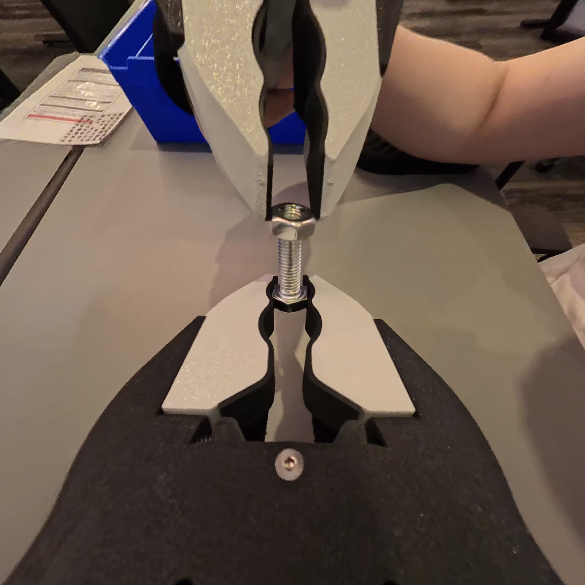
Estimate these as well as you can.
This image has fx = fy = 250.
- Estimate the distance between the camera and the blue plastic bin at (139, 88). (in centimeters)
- 30 cm
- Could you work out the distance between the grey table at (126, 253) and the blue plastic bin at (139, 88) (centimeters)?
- 21 cm
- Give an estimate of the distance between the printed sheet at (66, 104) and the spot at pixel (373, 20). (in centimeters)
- 58 cm
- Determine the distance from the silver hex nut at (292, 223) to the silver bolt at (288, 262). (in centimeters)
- 2 cm
